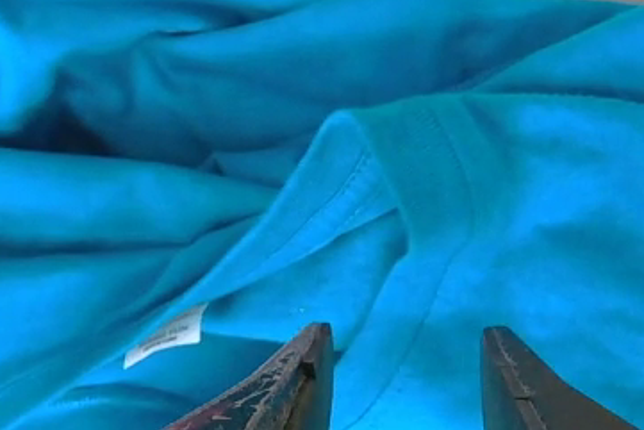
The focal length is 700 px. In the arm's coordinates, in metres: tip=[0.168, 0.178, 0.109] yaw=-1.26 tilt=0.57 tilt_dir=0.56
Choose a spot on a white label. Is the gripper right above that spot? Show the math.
White label: at (182, 332)
Where the gripper would land: (434, 278)
Error right in the picture ≈ -0.077 m
Error up in the picture ≈ -0.024 m
Picture right, in the arm's axes = (cos(yaw), sin(yaw)) = (cos(-1.26), sin(-1.26)) = (0.306, -0.952)
Picture up, in the arm's axes = (-sin(yaw), cos(yaw)) = (0.952, 0.306)
Move = error right × picture right + error up × picture up = -0.077 × (0.306, -0.952) + (-0.024) × (0.952, 0.306) = (-0.046, 0.066) m
New position = tip + move = (0.168, 0.178) + (-0.046, 0.066) = (0.122, 0.244) m
Distance to move = √((-0.046)² + 0.066²) = 0.080 m
Lined up (within 0.02 m)? 0.080 ≥ 0.02, so no
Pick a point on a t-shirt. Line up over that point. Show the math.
T-shirt: at (182, 118)
Where the gripper would land: (434, 278)
Error right in the picture ≈ -0.092 m
Error up in the picture ≈ 0.034 m
Picture right, in the arm's axes = (cos(yaw), sin(yaw)) = (cos(-1.26), sin(-1.26)) = (0.306, -0.952)
Picture up, in the arm's axes = (-sin(yaw), cos(yaw)) = (0.952, 0.306)
Move = error right × picture right + error up × picture up = -0.092 × (0.306, -0.952) + 0.034 × (0.952, 0.306) = (0.004, 0.098) m
New position = tip + move = (0.168, 0.178) + (0.004, 0.098) = (0.172, 0.276) m
Distance to move = √(0.004² + 0.098²) = 0.098 m
Already lined up (within 0.02 m)? 0.098 ≥ 0.02, so no
